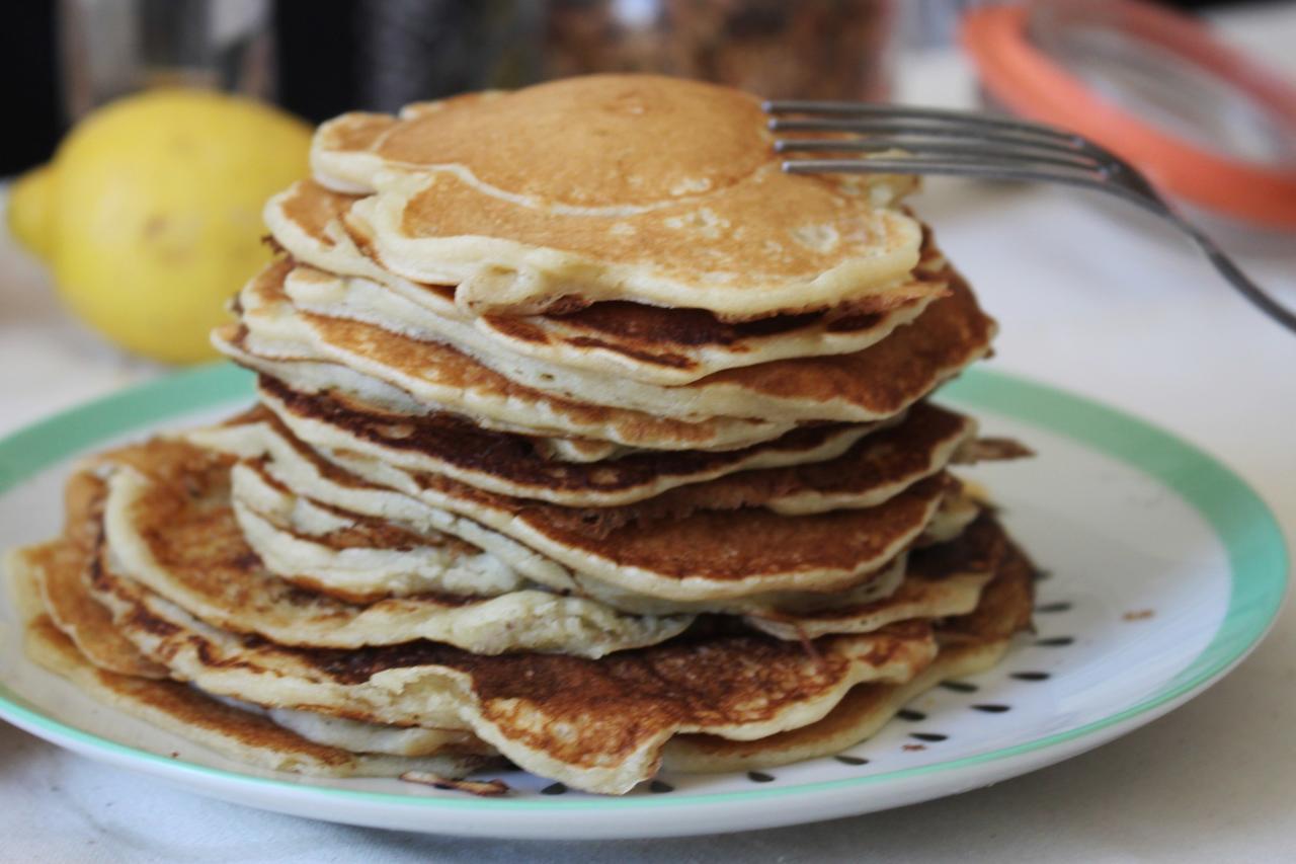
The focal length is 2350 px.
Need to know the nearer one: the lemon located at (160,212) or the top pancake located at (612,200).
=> The top pancake
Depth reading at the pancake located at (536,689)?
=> 365 mm
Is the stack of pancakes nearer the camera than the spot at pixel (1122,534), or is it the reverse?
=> The stack of pancakes
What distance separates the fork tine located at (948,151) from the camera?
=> 414 mm
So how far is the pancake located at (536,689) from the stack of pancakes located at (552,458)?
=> 36 mm
